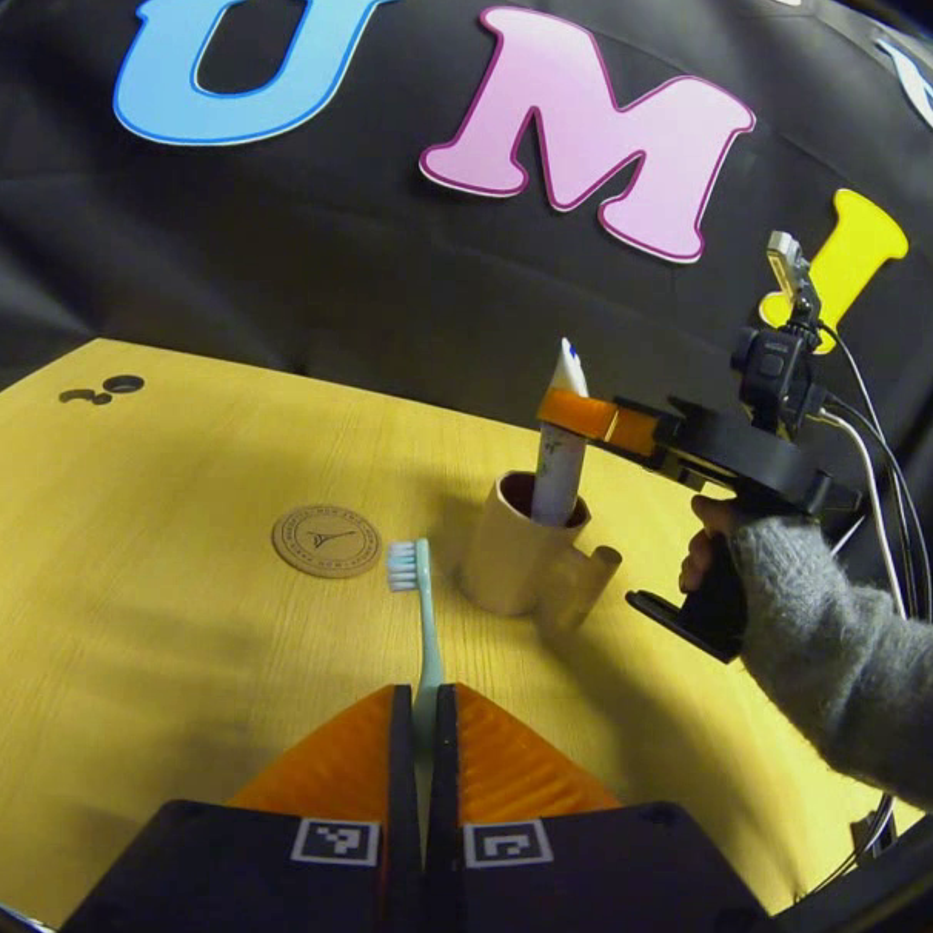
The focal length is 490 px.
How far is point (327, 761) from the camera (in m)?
0.09
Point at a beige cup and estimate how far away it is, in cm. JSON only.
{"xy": [516, 571], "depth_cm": 34.1}
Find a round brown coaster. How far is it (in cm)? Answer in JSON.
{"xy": [327, 539], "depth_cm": 40.0}
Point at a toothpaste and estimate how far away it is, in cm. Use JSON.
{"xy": [559, 434], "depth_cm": 31.5}
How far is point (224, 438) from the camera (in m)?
0.48
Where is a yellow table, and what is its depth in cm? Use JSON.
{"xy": [30, 604], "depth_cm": 24.4}
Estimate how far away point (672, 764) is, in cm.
25.4
